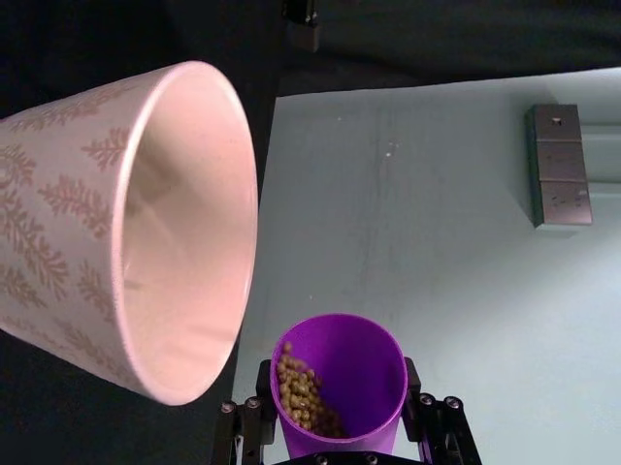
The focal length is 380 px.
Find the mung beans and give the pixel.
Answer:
(298, 392)

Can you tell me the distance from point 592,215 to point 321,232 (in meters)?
0.531

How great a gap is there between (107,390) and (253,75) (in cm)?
35.9

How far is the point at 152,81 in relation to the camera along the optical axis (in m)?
0.110

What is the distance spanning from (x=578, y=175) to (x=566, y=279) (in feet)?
0.672

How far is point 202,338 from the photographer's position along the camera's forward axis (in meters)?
0.182

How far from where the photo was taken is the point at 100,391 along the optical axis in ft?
0.690

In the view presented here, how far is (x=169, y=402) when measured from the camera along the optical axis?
12.7 centimetres

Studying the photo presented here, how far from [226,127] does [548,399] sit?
0.737m

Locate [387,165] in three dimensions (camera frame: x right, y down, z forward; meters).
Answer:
(0.166, -0.146, 0.817)

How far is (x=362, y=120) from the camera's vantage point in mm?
856

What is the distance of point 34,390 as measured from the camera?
16.7cm

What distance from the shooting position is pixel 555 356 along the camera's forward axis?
2.211ft

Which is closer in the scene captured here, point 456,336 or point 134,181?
point 134,181

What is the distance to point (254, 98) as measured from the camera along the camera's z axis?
1.478 feet

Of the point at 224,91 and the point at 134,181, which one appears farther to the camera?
the point at 134,181

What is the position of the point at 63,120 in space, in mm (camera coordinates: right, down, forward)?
(-73, -34, 112)

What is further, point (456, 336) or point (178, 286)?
point (456, 336)
